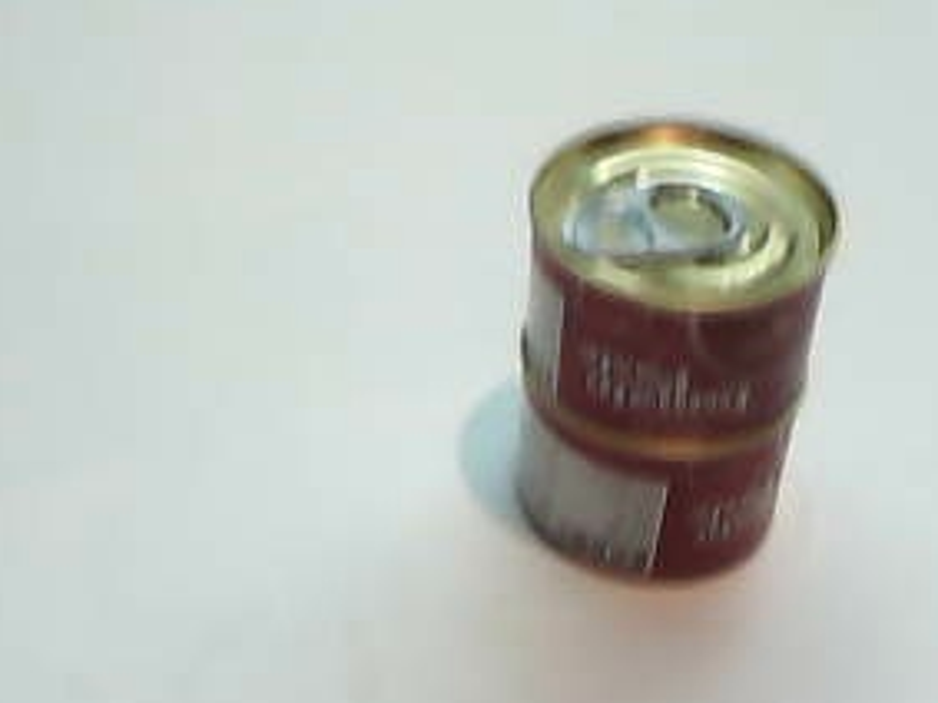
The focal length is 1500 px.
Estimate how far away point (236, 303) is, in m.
0.355
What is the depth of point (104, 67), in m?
0.444
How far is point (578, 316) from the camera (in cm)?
25.7
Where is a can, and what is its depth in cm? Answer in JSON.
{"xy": [684, 237], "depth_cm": 26.0}
